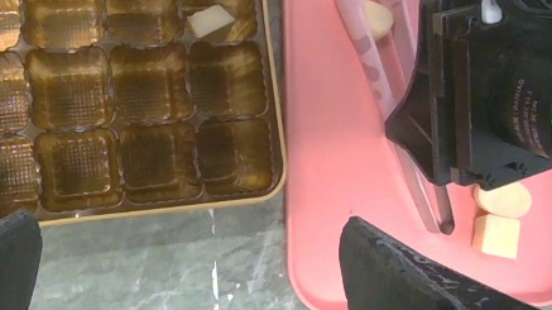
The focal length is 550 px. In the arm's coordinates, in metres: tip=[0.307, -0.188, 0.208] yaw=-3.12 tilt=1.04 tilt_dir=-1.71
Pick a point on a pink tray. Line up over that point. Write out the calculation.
Pink tray: pixel (346, 181)
Spot straight below the gripper: (117, 225)
Offset right in the picture ≈ 0.151 m
Offset up in the picture ≈ 0.032 m
Picture right, in the arm's axes = (cos(yaw), sin(yaw)) = (cos(-3.12), sin(-3.12)) = (-1.000, -0.022)
Picture up, in the arm's axes = (-sin(yaw), cos(yaw)) = (0.022, -1.000)
Move = offset right × picture right + offset up × picture up = 0.151 × (-1.000, -0.022) + 0.032 × (0.022, -1.000) = (-0.150, -0.035) m
Goal = tip + move = (0.307, -0.188) + (-0.150, -0.035) = (0.157, -0.223) m
Length of the move = √((-0.150)² + (-0.035)²) = 0.154 m
Lined up already (within 0.02 m)? 0.154 ≥ 0.02, so no
